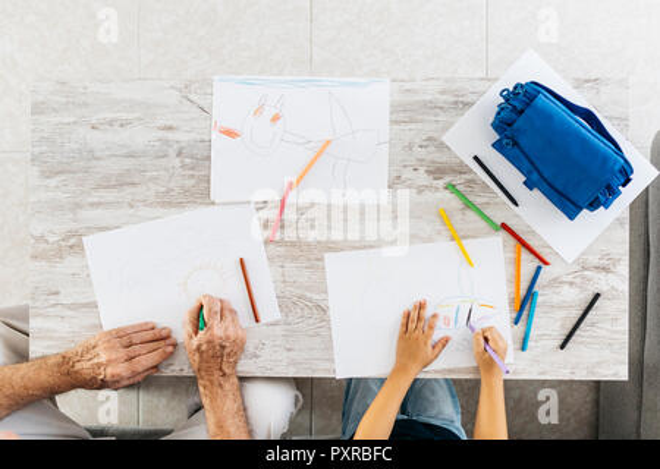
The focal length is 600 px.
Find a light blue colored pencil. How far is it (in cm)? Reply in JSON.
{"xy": [530, 321], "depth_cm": 100.1}
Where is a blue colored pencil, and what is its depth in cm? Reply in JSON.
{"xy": [528, 295], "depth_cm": 100.8}
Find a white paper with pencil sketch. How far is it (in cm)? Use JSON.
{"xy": [181, 267], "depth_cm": 101.9}
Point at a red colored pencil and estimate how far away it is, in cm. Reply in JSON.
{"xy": [250, 290], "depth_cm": 101.6}
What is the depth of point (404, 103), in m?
1.01
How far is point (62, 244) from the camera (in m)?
1.02
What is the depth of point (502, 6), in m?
1.39
